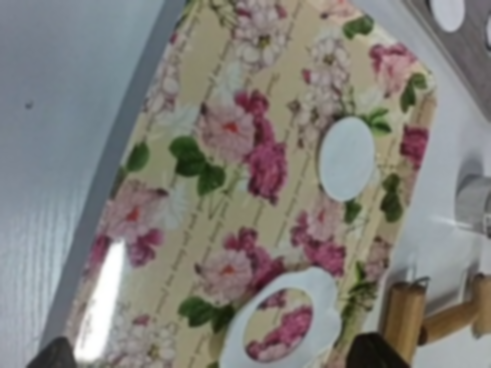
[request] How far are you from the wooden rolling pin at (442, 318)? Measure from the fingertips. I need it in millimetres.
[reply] 343 mm.
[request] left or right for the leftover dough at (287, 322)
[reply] Right.
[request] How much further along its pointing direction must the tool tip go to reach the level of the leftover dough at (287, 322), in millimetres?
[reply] 131 mm.
